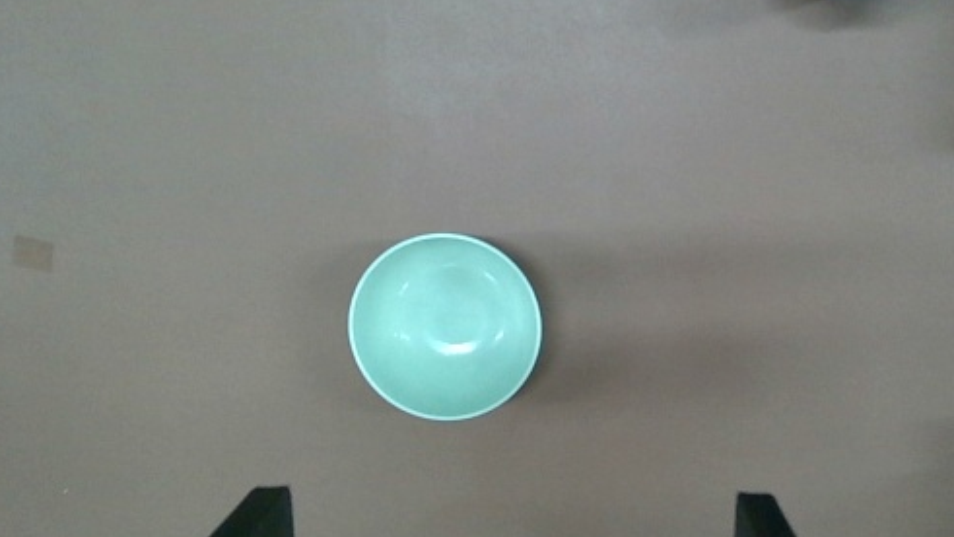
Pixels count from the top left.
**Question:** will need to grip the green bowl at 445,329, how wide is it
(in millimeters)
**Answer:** Close to 135 mm.

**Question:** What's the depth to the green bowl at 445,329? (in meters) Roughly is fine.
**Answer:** Looks like 0.57 m.

